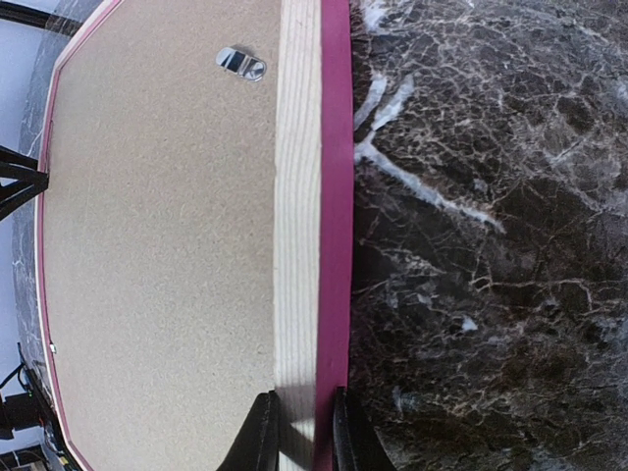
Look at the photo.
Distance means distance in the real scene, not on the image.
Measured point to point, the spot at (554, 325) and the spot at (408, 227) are 4.8 cm apart.
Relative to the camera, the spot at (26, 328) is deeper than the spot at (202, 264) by 29.9 cm.
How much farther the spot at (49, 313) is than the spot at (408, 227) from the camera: 17.0 cm.
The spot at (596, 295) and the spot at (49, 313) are 38.4 cm apart.
